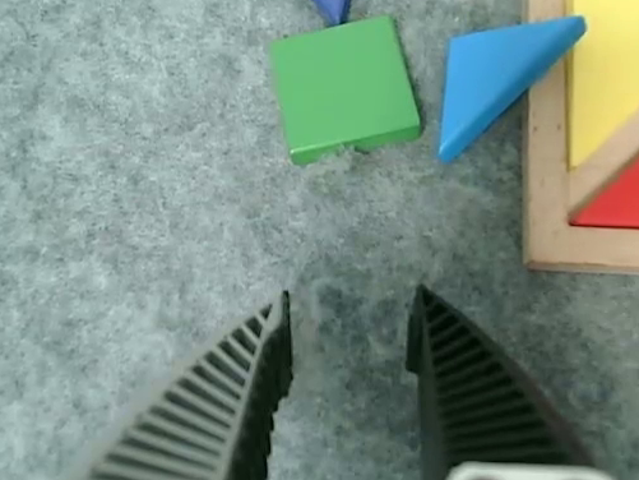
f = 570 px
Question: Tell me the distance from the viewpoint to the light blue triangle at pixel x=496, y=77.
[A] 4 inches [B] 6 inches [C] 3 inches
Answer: [B]

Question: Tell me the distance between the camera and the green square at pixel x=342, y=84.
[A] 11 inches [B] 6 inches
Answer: [B]

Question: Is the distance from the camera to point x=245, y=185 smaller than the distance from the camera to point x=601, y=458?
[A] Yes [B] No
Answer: [B]

